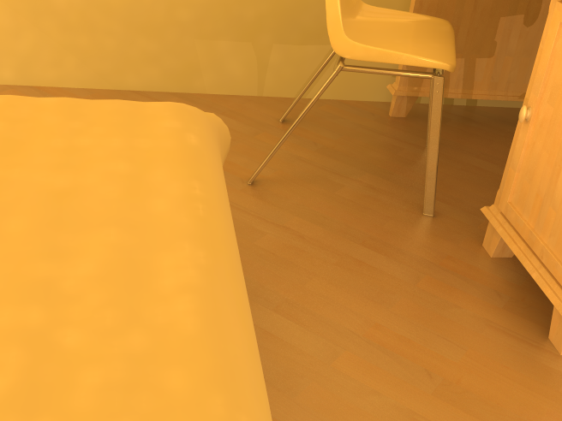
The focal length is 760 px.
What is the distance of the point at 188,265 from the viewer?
106 cm

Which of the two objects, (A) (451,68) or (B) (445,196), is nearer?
(A) (451,68)

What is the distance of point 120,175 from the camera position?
1275 millimetres

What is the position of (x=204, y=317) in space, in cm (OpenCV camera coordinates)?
(-10, 14, 97)

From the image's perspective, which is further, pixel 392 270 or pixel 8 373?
pixel 392 270

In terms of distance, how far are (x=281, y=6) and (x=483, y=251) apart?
3.89ft

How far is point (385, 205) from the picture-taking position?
2.19 metres

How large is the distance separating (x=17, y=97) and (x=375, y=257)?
941mm

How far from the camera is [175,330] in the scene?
37.1 inches

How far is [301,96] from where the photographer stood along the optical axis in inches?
102

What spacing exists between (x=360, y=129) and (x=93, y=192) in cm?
158

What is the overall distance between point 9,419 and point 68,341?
0.13 metres

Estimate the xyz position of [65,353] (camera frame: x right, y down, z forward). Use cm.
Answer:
(-25, 17, 89)

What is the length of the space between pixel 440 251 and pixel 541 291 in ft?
0.89

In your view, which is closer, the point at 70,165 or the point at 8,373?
the point at 8,373

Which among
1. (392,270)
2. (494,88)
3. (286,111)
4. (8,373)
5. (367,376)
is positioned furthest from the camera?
(494,88)

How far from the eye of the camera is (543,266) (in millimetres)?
1744

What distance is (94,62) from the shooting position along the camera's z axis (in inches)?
105

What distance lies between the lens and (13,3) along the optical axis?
2530mm

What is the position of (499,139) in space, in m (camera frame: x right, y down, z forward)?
(0.79, -0.26, 2.73)

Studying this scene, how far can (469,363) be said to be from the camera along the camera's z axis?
1613 mm

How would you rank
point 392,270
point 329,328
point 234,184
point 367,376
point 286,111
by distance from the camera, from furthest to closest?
point 286,111
point 234,184
point 392,270
point 329,328
point 367,376

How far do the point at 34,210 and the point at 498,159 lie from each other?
181 centimetres
